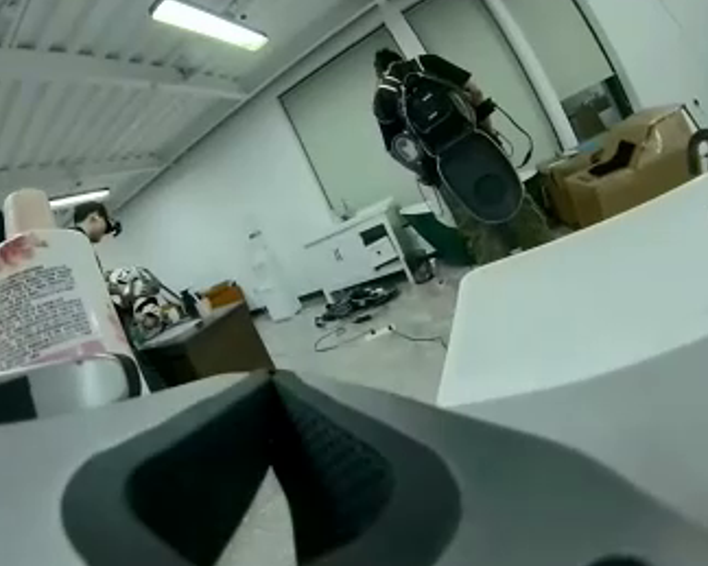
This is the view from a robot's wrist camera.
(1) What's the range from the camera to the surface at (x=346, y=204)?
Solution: It's 13.1 feet away.
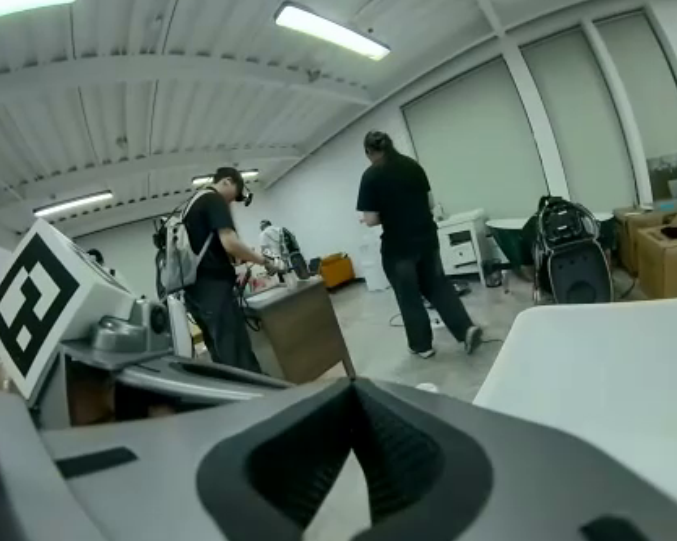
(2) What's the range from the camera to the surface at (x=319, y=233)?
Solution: It's 17.3 feet away.
